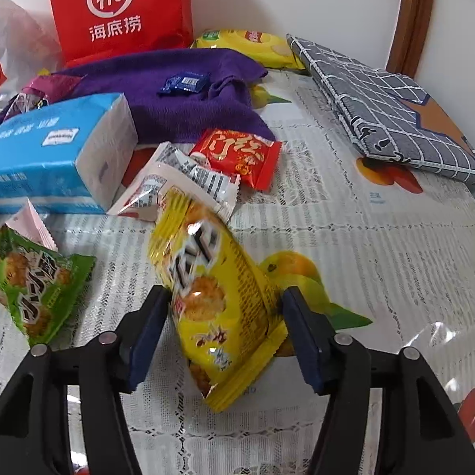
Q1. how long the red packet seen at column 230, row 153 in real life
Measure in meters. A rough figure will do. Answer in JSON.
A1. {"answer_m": 0.06}

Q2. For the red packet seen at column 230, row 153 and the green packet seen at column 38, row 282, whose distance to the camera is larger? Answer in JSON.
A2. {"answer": "red packet"}

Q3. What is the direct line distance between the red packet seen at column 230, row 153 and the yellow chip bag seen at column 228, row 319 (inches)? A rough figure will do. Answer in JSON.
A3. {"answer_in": 5}

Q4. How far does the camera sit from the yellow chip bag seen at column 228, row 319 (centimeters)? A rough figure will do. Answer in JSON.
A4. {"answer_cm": 9}

